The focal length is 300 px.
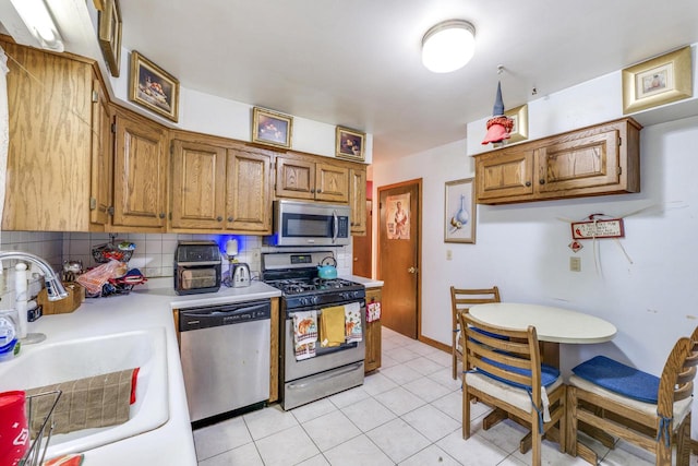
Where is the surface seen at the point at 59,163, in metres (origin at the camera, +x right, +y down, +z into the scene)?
(-1.29, -0.31, 1.32)

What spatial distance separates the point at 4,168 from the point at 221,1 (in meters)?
1.10

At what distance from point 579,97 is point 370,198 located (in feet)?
10.5

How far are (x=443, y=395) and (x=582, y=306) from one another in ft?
4.23

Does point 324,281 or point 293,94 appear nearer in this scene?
point 293,94

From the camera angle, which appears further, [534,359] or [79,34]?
[534,359]

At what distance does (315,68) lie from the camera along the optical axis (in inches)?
75.3

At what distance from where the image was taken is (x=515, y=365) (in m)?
1.59

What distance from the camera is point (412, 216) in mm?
3797

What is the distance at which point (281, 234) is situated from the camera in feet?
8.25

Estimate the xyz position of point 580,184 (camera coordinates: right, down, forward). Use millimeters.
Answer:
(1610, -333, 2061)

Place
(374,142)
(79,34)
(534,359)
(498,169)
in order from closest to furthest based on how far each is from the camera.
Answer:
(79,34)
(534,359)
(498,169)
(374,142)

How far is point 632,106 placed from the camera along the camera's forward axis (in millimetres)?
1822

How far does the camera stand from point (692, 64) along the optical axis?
1651mm

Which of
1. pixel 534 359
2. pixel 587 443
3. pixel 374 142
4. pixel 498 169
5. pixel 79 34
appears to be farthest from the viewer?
pixel 374 142

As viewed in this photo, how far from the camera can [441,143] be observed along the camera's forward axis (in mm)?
3348

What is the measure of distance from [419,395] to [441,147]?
2570 millimetres

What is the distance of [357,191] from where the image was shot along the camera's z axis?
3047 millimetres

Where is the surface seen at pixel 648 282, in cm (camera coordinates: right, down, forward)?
(199, 33, 197)

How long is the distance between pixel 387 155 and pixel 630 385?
3.08 meters

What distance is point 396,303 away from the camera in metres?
4.06

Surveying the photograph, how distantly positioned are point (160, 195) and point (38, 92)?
89 cm

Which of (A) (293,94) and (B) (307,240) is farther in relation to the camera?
(B) (307,240)
